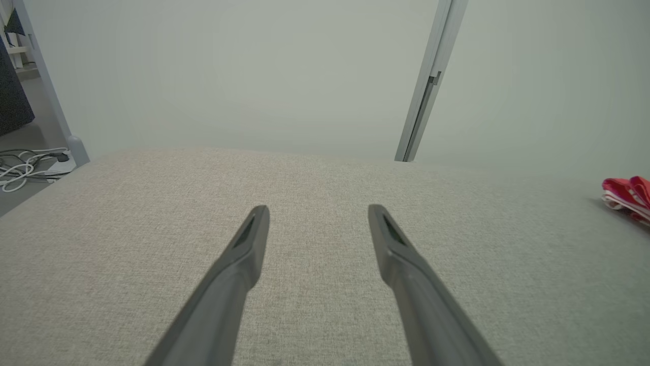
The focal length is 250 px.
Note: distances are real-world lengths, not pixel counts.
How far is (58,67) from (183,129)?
1.109 ft

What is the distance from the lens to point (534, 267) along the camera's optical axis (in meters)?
0.251

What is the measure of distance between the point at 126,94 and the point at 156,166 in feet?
1.522

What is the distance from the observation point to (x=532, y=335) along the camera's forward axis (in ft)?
0.632

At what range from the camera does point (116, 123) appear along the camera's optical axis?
695 mm

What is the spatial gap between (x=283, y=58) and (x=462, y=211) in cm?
54.7

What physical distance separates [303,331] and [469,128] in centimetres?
77.3

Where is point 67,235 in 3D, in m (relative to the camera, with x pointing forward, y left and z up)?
(0.234, 0.255, -0.040)

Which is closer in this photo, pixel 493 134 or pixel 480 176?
pixel 480 176

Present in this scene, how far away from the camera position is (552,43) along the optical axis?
23.95 inches

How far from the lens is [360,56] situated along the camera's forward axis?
62.3cm

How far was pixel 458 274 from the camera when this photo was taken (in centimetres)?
23.5

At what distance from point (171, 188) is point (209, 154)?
0.415 feet

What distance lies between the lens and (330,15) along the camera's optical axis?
574 mm

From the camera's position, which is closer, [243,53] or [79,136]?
[243,53]

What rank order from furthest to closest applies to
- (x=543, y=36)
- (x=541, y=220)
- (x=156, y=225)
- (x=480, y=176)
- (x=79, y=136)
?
(x=79, y=136) > (x=543, y=36) > (x=480, y=176) > (x=541, y=220) > (x=156, y=225)

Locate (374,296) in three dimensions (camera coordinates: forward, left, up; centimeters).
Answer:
(20.7, -4.1, -8.5)

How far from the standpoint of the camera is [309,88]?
66.1 cm

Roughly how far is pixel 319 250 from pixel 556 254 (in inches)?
10.58

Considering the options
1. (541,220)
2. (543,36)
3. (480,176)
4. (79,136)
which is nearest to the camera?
(541,220)

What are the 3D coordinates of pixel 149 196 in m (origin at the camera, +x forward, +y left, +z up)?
(0.296, 0.213, -0.002)

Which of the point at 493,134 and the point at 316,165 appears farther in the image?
the point at 493,134

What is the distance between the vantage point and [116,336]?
0.541 feet
